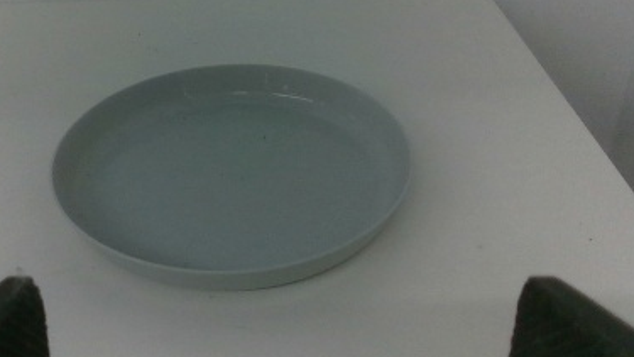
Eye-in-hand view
Question: How far away from the viewer does the grey bowl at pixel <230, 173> sit? Use cm. Reply in plain English.
Answer: About 40.6 centimeters from the camera.

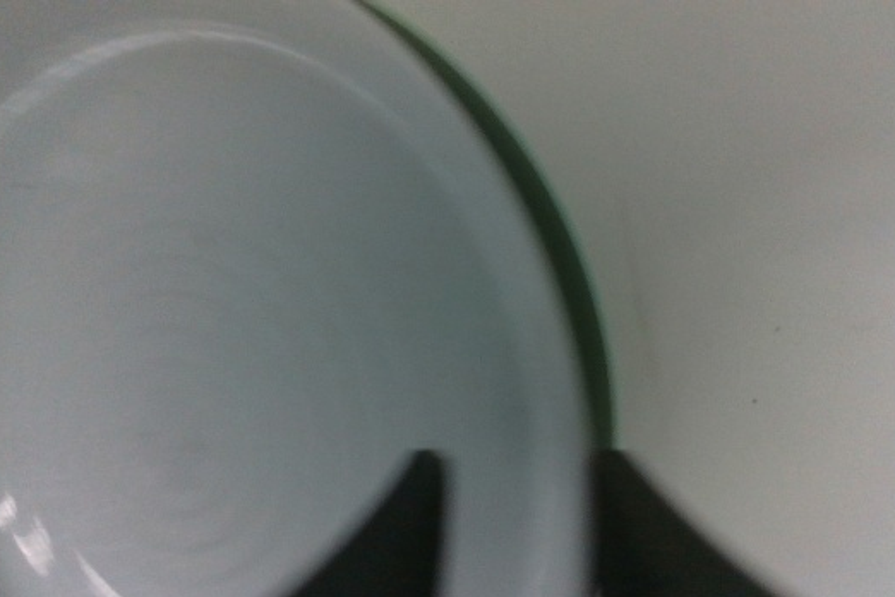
Question: How far away from the viewer does the pale grey matte bowl at pixel <11, 515> sit? Use cm. Reply in plain English.
Answer: About 19.0 centimeters from the camera.

